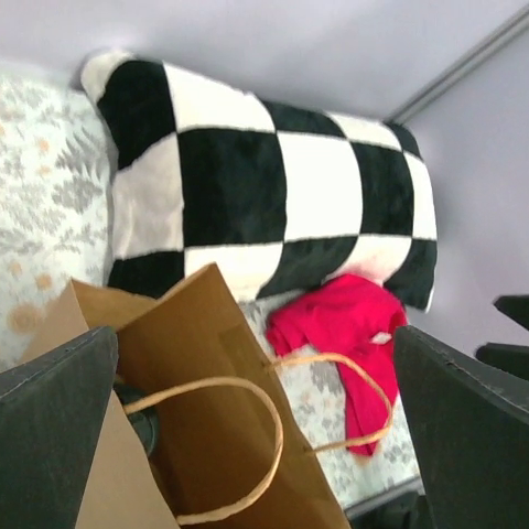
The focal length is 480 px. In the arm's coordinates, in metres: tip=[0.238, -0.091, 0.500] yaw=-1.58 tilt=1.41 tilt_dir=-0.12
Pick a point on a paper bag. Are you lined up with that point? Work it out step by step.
Paper bag: at (187, 342)
Where the gripper would land if lowered vertically: (3, 467)
Gap right in the picture ≈ 0.090 m
Gap up in the picture ≈ 0.087 m
Picture right, in the arm's axes = (cos(yaw), sin(yaw)) = (cos(-1.58), sin(-1.58)) = (-0.009, -1.000)
Picture up, in the arm's axes = (-sin(yaw), cos(yaw)) = (1.000, -0.009)
Move = gap right · picture right + gap up · picture up = 0.090 · (-0.009, -1.000) + 0.087 · (1.000, -0.009) = (0.086, -0.091) m
Target = tip + move = (0.238, -0.091) + (0.086, -0.091) = (0.324, -0.182) m
Length of the move = √(0.086² + (-0.091)²) = 0.125 m
Lined up (within 0.02 m)? 0.125 ≥ 0.02, so no
